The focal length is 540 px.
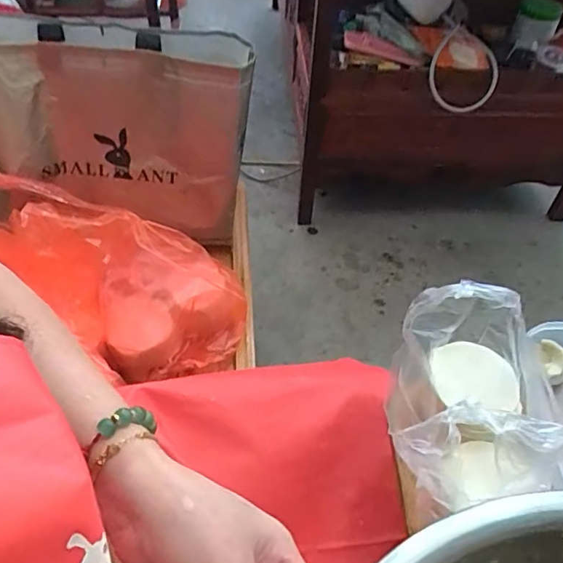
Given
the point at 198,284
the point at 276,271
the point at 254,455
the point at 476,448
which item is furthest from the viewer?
the point at 276,271

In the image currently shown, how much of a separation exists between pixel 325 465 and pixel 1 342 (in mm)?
347

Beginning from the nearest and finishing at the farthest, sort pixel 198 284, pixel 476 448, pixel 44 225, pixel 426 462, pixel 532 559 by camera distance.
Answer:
pixel 532 559 < pixel 426 462 < pixel 476 448 < pixel 44 225 < pixel 198 284

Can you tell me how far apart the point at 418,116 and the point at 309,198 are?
1.159ft

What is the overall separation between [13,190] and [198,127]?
0.772 feet

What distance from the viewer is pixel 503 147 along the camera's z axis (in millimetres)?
1268

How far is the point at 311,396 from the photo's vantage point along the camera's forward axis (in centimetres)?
53.4

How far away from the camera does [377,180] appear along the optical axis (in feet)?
4.61

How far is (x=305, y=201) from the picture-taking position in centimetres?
143.0

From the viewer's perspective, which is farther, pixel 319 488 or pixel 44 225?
pixel 44 225

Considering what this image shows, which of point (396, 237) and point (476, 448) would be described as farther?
point (396, 237)

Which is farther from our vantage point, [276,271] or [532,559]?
[276,271]

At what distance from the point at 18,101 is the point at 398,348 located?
0.54m

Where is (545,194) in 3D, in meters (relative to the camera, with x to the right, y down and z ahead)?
(0.678, -0.223, 1.403)

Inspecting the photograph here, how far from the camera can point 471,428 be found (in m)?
0.44

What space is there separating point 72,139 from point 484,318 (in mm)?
558

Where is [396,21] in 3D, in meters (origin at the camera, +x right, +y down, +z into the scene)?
(0.260, -0.586, 1.238)

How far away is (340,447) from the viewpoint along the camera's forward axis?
528 millimetres

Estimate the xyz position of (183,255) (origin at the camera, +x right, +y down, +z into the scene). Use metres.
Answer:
(-0.116, -0.030, 0.643)

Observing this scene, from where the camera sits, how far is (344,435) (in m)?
0.54

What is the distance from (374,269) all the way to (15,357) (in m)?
1.15

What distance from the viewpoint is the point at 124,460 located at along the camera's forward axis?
0.29 meters

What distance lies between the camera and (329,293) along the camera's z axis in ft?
4.21
